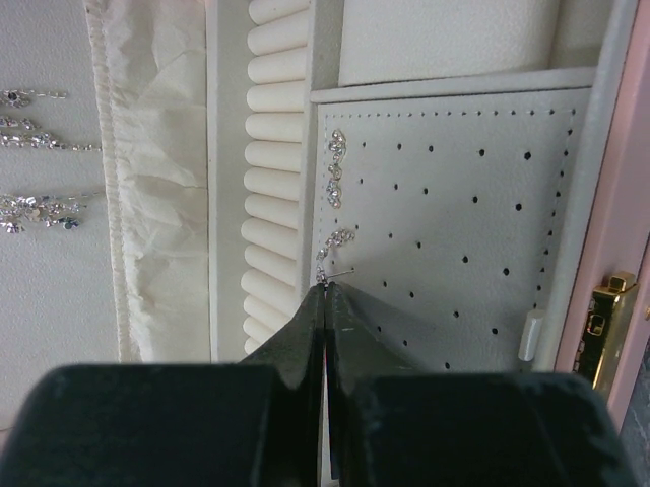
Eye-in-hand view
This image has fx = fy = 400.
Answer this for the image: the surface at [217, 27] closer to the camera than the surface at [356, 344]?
No
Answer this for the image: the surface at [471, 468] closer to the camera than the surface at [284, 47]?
Yes
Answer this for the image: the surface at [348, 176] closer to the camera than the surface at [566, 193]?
No
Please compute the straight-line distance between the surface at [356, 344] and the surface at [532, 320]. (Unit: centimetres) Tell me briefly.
About 3.9 cm.
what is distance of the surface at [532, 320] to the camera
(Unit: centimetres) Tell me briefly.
Roughly 8.7 cm from the viewpoint.
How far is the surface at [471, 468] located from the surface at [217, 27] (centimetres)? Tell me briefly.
About 20.6 cm, straight-line.
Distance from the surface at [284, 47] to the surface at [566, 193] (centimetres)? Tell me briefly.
Somewhere around 13.7 cm.
